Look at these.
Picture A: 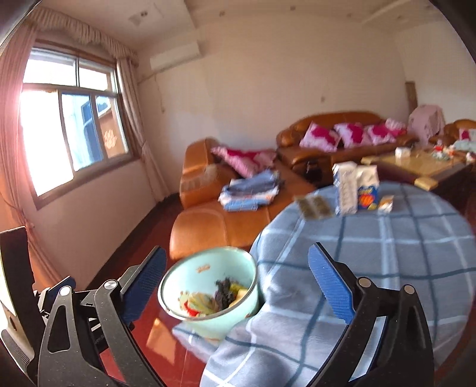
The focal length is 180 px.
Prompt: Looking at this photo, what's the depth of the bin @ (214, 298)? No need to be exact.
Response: ~0.4 meters

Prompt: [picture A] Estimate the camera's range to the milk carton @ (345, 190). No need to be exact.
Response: ~0.4 meters

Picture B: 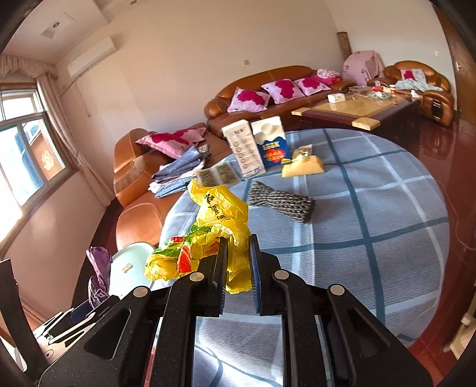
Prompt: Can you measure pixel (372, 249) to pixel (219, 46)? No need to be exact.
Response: ~3.1 meters

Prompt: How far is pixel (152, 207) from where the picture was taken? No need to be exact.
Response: ~1.0 meters

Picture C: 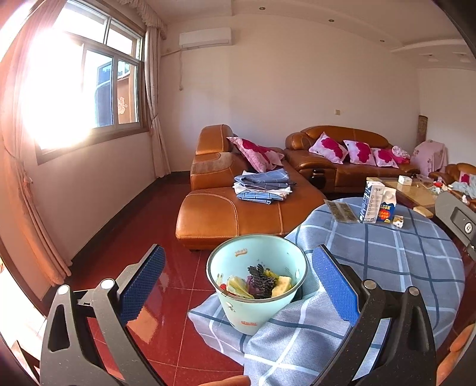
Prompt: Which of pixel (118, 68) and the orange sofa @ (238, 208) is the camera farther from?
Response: pixel (118, 68)

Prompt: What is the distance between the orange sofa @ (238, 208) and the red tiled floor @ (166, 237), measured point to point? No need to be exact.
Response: ~0.8 meters

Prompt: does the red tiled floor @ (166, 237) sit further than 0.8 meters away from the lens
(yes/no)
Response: yes

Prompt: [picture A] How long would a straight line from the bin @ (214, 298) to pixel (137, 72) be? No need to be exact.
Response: ~3.4 meters

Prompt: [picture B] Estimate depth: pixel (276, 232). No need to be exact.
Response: ~0.3 meters

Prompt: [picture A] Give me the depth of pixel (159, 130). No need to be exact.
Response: ~2.6 meters

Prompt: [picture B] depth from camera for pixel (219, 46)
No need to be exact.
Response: ~2.1 meters

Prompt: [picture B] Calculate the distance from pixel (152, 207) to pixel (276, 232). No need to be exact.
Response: ~0.9 meters

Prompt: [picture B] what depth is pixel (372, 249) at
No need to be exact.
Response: ~0.2 meters

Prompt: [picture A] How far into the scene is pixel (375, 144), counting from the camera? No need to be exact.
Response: ~1.9 meters

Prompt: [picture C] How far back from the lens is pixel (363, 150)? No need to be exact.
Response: ~2.2 meters

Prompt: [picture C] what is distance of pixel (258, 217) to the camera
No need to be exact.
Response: ~1.0 meters

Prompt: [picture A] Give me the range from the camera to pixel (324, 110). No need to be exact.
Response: ~2.5 meters

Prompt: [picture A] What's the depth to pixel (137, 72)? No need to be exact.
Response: ~2.3 meters

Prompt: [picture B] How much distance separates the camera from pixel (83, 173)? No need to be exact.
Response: ~1.9 meters

